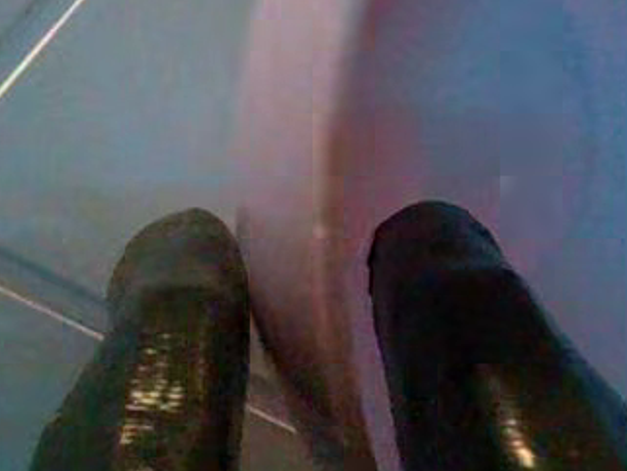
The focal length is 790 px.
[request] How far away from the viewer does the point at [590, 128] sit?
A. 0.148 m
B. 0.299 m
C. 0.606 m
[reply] A
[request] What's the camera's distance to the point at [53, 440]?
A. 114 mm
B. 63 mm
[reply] B
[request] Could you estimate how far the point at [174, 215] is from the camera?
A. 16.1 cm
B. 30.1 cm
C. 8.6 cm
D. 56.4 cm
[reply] C
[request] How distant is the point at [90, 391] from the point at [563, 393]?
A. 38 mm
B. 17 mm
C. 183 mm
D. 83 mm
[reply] A
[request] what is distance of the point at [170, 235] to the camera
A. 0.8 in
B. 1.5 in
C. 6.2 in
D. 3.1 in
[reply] D
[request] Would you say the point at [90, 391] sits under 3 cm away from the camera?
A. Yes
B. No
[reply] B
